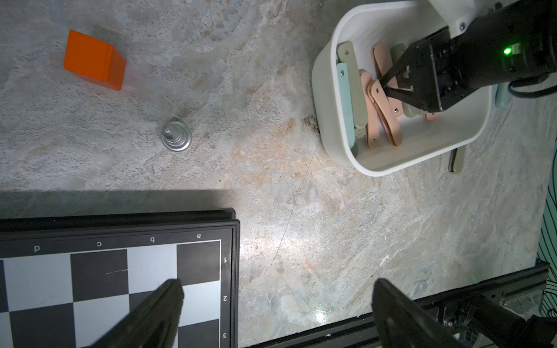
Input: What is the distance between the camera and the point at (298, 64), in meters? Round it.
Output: 0.24 m
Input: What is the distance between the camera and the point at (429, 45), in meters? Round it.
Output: 0.19 m
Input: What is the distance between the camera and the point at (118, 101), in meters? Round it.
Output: 0.19 m
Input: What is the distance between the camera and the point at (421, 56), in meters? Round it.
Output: 0.20 m
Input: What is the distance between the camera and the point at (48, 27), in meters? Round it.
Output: 0.17 m
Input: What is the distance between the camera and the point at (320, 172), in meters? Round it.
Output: 0.27 m
